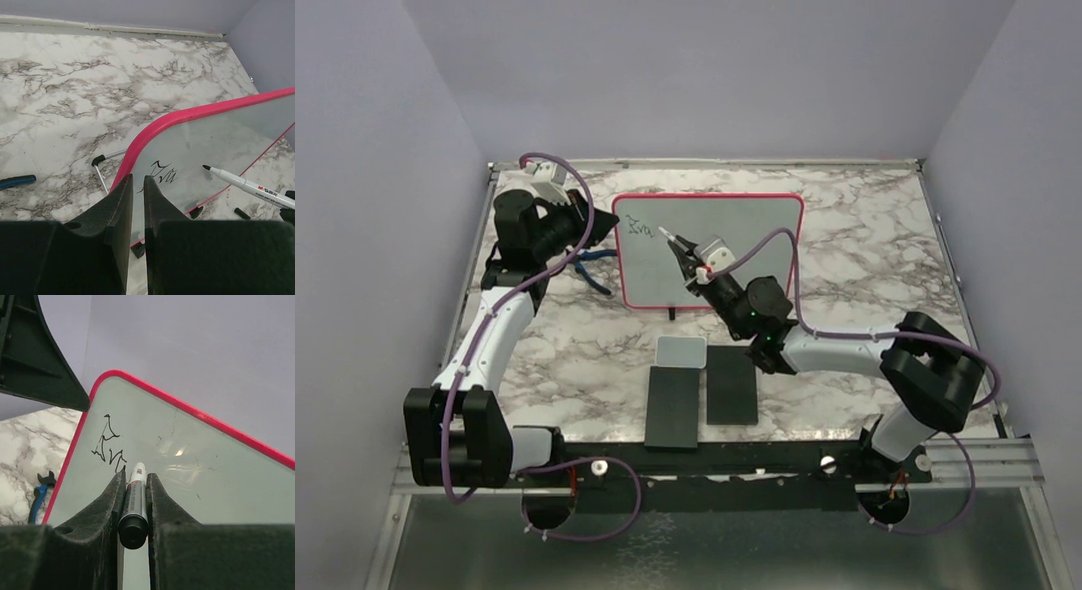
> Tell me which of the marker at pixel (135,498) and the surface at (72,357) sits nearer to the lens.
the marker at pixel (135,498)
> What's the camera-distance offset of the surface at (68,434) beyond the surface at (266,459)? Use metres.
0.442 metres
> quick check: the surface at (16,309) or the surface at (156,375) closer to cam?
the surface at (16,309)
